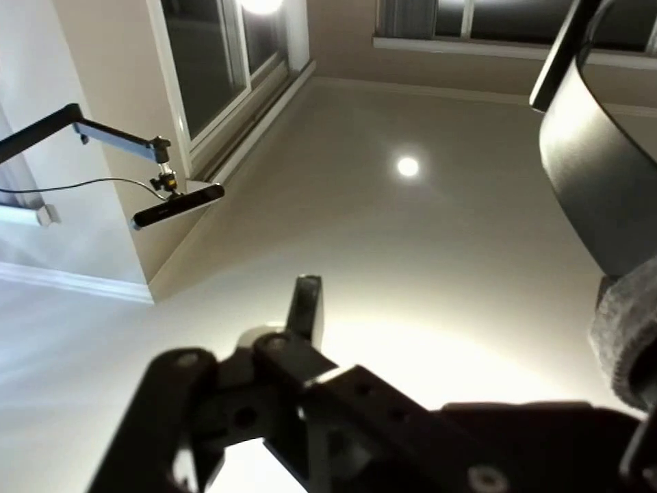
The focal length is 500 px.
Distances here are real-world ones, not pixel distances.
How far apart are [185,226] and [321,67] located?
237.0 cm

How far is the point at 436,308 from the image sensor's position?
232.9 centimetres

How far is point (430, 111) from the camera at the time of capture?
4.04 metres

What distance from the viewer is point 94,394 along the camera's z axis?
199.8 centimetres

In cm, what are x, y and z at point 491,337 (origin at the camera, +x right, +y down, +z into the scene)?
(72.5, 40.6, 217.8)

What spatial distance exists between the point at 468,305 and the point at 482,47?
2654mm

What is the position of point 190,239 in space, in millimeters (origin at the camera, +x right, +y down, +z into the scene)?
(-729, -38, 2742)

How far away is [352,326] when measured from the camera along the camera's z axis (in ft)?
7.36

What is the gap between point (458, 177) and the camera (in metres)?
3.26

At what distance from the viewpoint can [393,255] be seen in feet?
8.69

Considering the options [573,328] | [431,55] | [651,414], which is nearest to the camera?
[651,414]

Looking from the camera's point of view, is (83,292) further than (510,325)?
Yes

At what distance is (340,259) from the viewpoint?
2.62 meters

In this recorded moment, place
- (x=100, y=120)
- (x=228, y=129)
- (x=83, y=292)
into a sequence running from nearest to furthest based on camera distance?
(x=100, y=120)
(x=83, y=292)
(x=228, y=129)

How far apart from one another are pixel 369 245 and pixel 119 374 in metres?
1.33

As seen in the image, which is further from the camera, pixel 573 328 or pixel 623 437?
pixel 573 328

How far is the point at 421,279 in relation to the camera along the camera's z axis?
8.162 ft

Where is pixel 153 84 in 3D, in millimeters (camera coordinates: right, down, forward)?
(-755, -704, 2252)

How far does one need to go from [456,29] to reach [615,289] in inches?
178.63

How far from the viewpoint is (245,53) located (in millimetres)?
3171

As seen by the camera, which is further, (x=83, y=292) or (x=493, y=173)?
(x=493, y=173)

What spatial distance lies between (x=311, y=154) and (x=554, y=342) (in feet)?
6.72

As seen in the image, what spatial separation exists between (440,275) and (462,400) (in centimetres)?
74.8
